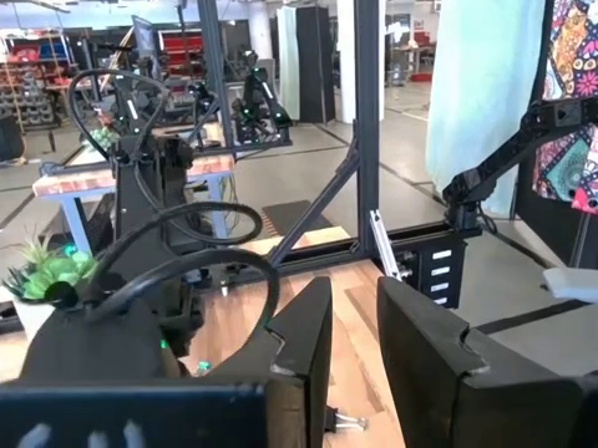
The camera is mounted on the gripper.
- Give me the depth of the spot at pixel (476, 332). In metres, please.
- I'd estimate 0.071 metres.
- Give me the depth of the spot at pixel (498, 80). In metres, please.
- I'd estimate 2.542 metres.
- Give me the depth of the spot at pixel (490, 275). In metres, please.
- I'd estimate 2.292 metres.
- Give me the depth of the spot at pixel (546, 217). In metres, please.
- I'd estimate 2.379 metres.
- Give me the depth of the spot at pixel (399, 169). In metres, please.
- I'd estimate 4.061 metres.
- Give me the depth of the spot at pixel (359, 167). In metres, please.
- I'd estimate 0.780 metres.
